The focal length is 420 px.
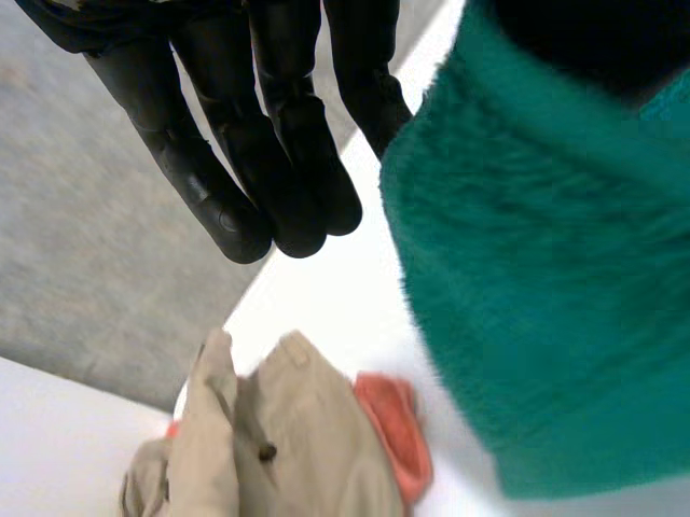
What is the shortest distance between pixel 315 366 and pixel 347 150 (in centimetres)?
40.7

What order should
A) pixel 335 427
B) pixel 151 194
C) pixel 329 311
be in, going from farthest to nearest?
1. pixel 151 194
2. pixel 329 311
3. pixel 335 427

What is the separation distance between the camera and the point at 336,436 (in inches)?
12.62

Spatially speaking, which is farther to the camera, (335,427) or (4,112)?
(4,112)

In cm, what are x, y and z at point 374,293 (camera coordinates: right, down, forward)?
(3.0, 3.3, 44.8)

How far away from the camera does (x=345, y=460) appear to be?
294 millimetres

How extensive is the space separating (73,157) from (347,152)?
1.277 ft

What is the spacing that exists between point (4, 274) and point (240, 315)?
310 mm

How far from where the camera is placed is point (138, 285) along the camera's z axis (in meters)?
0.62

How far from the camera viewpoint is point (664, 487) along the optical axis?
214 mm

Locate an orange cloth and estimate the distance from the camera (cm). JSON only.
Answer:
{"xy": [394, 430], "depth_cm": 31.4}

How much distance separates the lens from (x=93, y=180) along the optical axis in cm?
55.7

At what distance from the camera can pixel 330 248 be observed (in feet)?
1.88

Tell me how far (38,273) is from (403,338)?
1.627 ft

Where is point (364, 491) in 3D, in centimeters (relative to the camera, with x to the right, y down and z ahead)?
(1.2, 14.9, 27.2)

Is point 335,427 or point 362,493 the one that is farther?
point 335,427

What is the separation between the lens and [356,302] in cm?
46.2

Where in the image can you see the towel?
(540,302)

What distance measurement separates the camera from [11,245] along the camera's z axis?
21.06 inches
